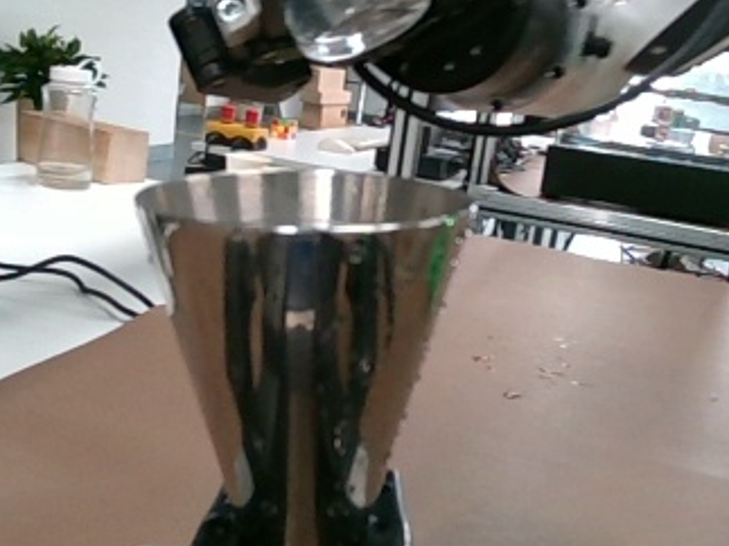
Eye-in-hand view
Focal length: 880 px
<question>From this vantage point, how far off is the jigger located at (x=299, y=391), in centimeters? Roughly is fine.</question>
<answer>11 cm</answer>
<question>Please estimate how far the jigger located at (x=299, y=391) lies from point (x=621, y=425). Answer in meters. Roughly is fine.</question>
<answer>0.66 m</answer>
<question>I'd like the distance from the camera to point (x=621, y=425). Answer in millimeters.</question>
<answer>724 mm</answer>
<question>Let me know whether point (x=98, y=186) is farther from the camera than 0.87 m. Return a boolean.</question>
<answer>True</answer>
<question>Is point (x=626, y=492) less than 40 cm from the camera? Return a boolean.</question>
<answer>False</answer>
